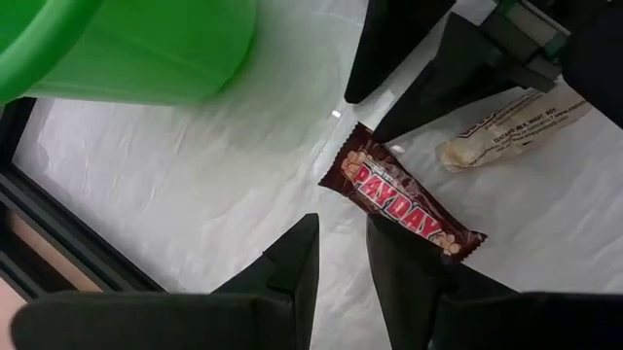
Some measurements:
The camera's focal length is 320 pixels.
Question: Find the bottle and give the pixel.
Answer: Can't see any bottle.

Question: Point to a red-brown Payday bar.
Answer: column 404, row 199

